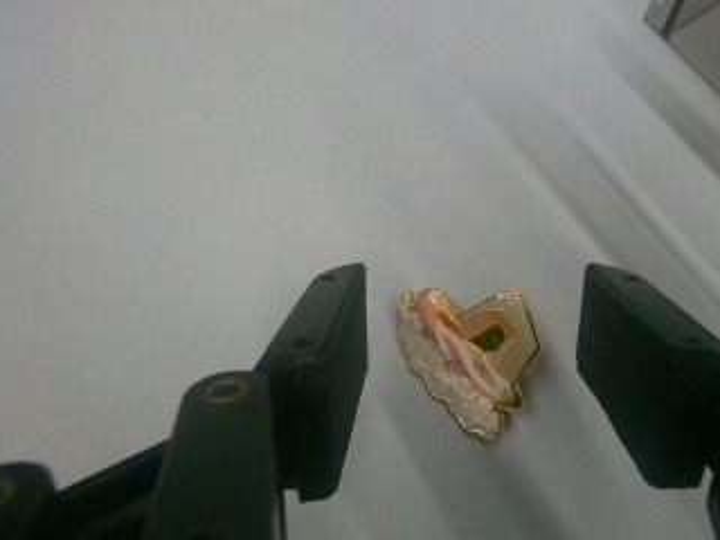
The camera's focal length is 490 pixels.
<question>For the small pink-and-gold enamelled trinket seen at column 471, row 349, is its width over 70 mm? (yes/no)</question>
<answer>No</answer>
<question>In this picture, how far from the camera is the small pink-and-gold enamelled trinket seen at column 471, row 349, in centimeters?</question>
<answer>11</answer>
